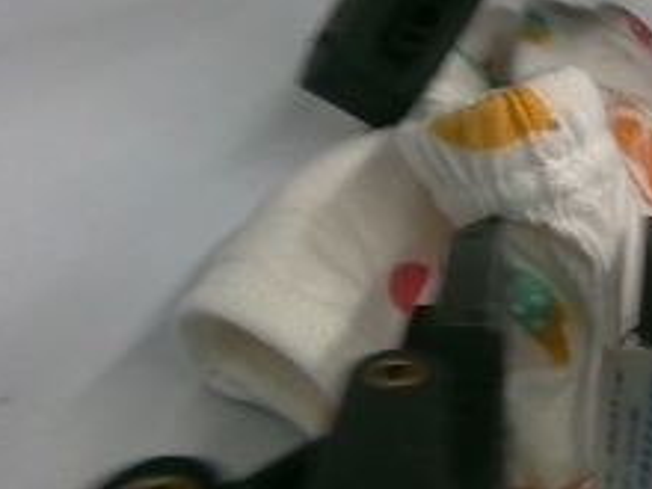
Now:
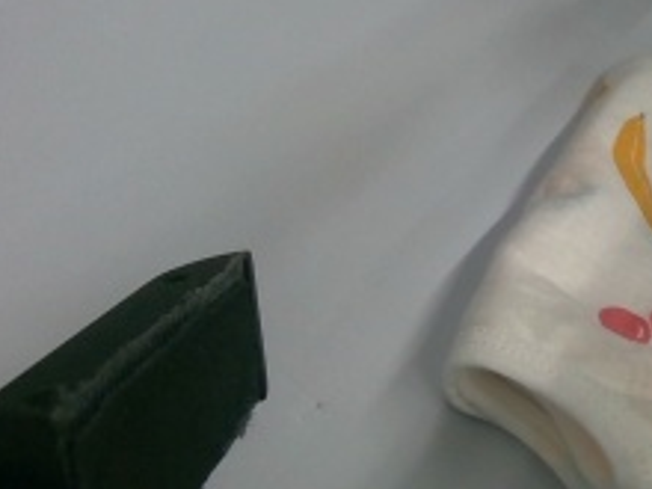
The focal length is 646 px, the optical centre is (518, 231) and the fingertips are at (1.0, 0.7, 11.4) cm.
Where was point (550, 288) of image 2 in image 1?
[328, 226]
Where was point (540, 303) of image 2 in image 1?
[311, 242]
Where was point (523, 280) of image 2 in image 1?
[295, 209]
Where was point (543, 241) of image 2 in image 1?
[333, 174]
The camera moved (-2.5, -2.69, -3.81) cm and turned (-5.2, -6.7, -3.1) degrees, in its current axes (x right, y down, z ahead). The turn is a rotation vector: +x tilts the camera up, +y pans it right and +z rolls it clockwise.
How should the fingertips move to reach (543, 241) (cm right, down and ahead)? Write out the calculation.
Match in image 1: (333, 174)
Lens distortion: small
Corrected for the turn = (333, 174) rotated by (5.2, 6.7, 3.1) degrees = (415, 109)
Shift in y = 109 − 241 = -132 px
Pixels from centre = 109 − 231 = -122 px
Depth = (focal length × move down − pixels from centre × move ahead) / shift = (646 × (-2.69) − (-122) × (-3.81)) / (-132) = (-1737.74 − 464.82) / (-132) = -2202.56 / (-132) = 16.7 cm
Right of the camera = (x − centre x) × depth / focal length = (543 − 518) × 16.7 / 646 = 0.6 cm
Down from the camera = (y − centre y) × depth / focal length = (241 − 231) × 16.7 / 646 = 0.3 cm
Offset = (right, down, depth) − fingertips = (0.6, 0.3, 16.7) − (1.0, 0.7, 11.4) = (-0.4, -0.4, 5.3) cm
Would closing now pinch that exact spot? no
